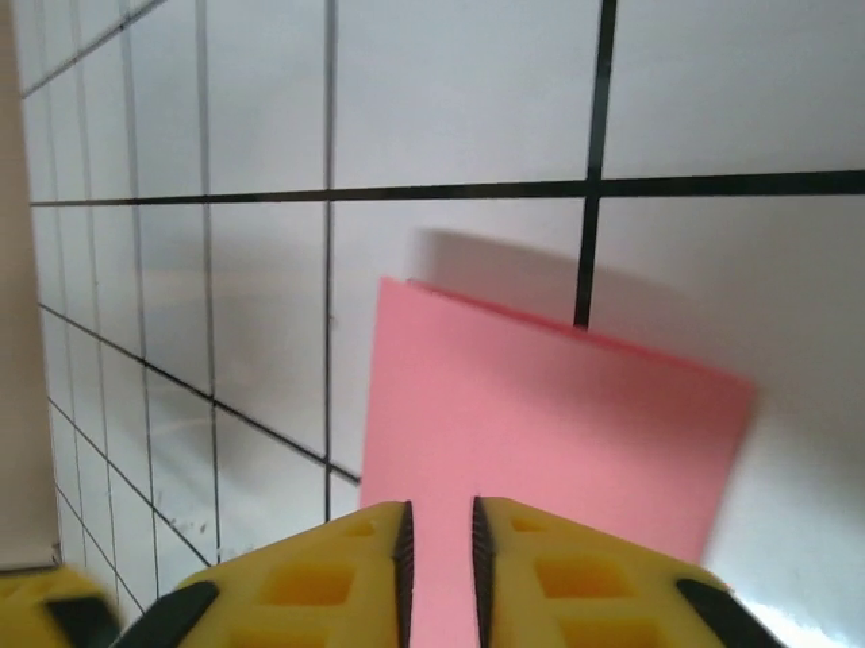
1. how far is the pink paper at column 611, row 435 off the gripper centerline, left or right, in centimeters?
Right: 3.9 centimeters.
